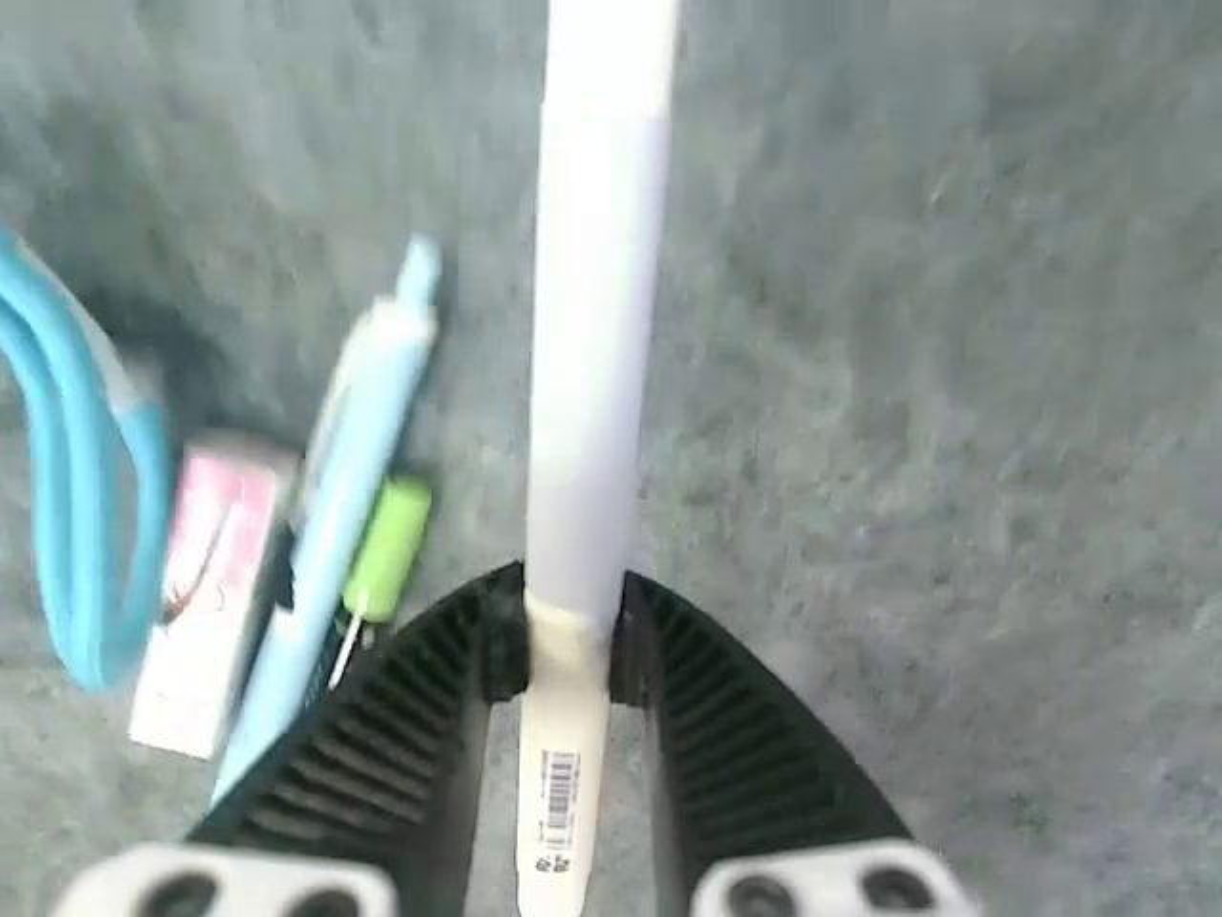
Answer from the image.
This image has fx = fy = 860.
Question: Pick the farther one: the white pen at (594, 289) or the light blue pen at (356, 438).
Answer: Looks like the light blue pen.

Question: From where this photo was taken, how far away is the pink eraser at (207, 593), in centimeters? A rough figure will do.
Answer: 15 cm from the camera.

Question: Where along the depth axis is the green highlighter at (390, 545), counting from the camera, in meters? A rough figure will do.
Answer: Depth: 0.16 m.

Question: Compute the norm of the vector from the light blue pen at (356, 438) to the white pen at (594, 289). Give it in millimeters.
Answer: Close to 74 mm.

